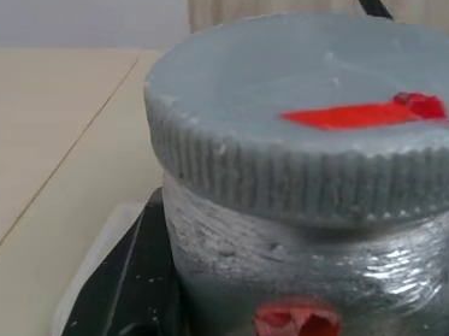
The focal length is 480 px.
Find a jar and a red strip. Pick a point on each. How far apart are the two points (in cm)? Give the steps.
Jar: at (288, 230), depth ~ 5.3 cm
Red strip: at (408, 107), depth ~ 5.5 cm
Difference across the image ~ 2.0 cm
Depth difference = 5.5 - 5.3 = 0.2 cm
Distance = sqrt(difference across the image**2 + depth difference**2) = sqrt(2.0**2 + 0.2**2) = 2.0 cm
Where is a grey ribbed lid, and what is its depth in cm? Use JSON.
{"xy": [319, 57], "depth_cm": 6.6}
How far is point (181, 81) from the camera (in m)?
0.060
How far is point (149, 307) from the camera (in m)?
0.060
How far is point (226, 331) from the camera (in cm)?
6.3
